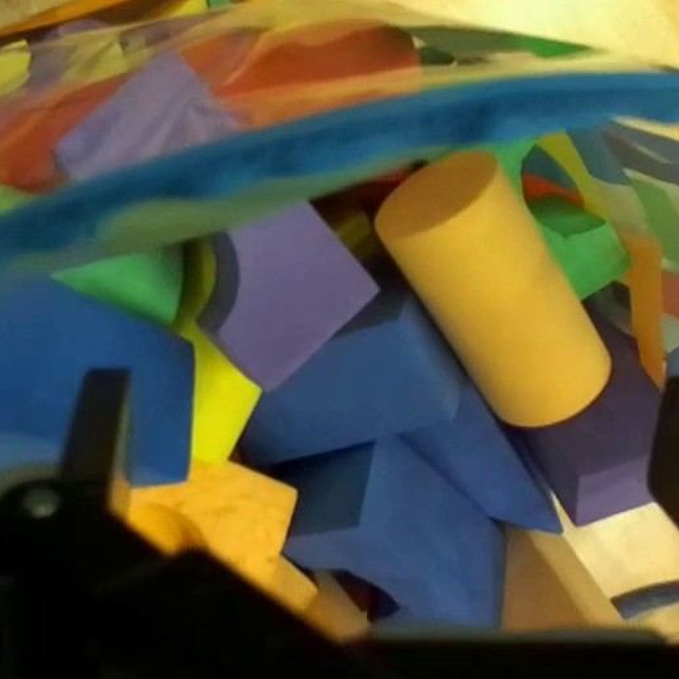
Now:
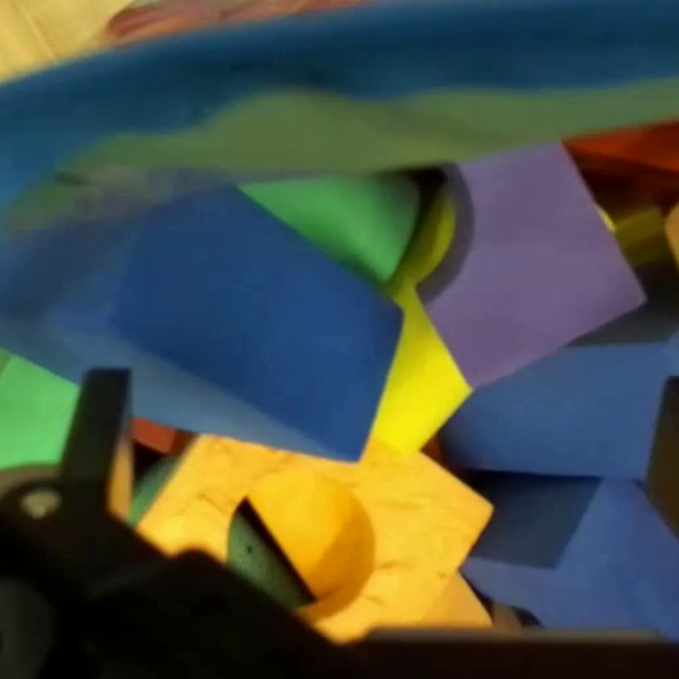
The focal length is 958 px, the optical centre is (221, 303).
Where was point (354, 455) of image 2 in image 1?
[181, 475]
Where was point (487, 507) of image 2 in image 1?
[292, 492]
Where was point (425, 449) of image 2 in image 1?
[231, 457]
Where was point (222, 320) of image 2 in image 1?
[54, 385]
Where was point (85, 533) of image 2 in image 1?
on the gripper
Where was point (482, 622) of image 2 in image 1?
[311, 591]
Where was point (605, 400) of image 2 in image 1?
[364, 377]
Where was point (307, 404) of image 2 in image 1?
[137, 440]
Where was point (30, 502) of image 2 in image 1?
on the gripper
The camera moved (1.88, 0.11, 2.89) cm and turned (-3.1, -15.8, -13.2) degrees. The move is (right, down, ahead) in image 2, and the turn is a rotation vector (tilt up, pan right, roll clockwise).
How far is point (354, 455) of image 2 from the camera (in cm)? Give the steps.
Match in image 1: (181, 475)
Lens distortion: small
Without the rotation = (181, 475) rotated by (3.1, 15.8, 13.2) degrees = (413, 442)
Parallax in x = 413 − 354 = 59 px
Pixels from centre = 413 − 221 = 192 px
Depth = (focal length × move right − pixels from centre × move ahead) / parallax = (958 × 1.88 − 192 × 2.89) / 59 = (1801.04 − 554.88) / 59 = 1246.16 / 59 = 21.1 cm
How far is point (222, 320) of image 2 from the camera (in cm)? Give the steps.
Match in image 1: (54, 385)
Lens distortion: small
Without the rotation = (54, 385) rotated by (3.1, 15.8, 13.2) degrees = (310, 323)
Parallax in x = 310 − 222 = 88 px
Pixels from centre = 310 − 221 = 89 px
Depth = (focal length × move right − pixels from centre × move ahead) / parallax = (958 × 1.88 − 89 × 2.89) / 88 = (1801.04 − 257.21) / 88 = 1543.83 / 88 = 17.5 cm
